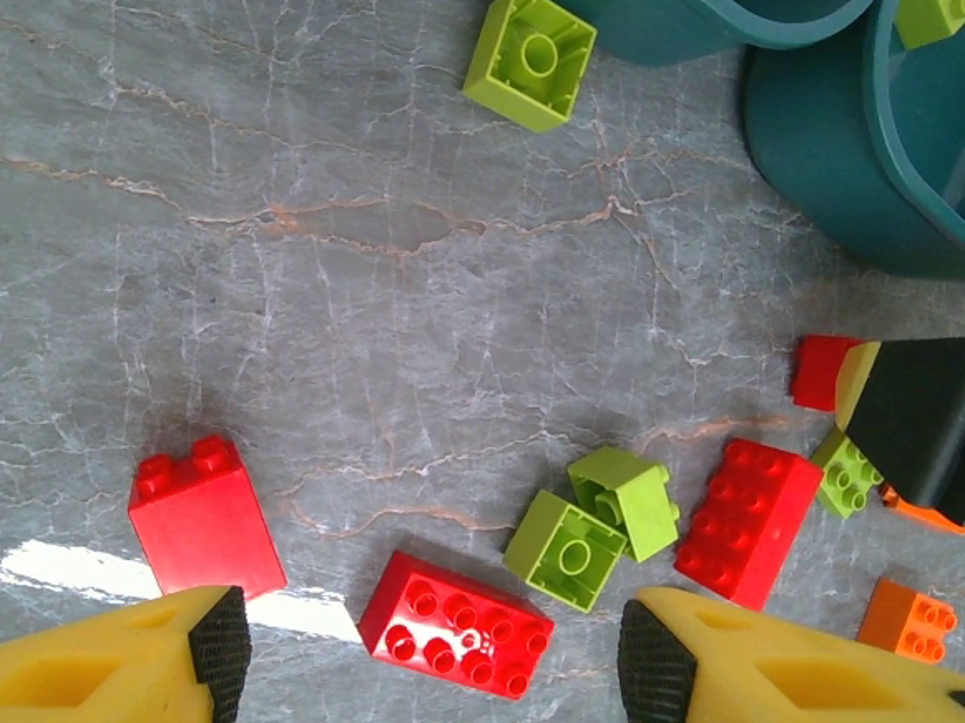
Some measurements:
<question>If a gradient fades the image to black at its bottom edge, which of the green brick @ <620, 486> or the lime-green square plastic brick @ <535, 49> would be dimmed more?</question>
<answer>the green brick</answer>
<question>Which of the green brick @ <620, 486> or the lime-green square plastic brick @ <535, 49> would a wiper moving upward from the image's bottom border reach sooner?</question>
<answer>the green brick</answer>
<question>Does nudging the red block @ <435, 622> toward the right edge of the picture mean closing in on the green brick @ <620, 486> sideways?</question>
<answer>yes</answer>
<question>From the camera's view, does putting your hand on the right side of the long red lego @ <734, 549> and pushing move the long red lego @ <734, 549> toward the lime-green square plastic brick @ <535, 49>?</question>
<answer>yes</answer>
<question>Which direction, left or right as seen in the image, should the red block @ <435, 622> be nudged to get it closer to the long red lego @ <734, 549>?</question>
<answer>right</answer>
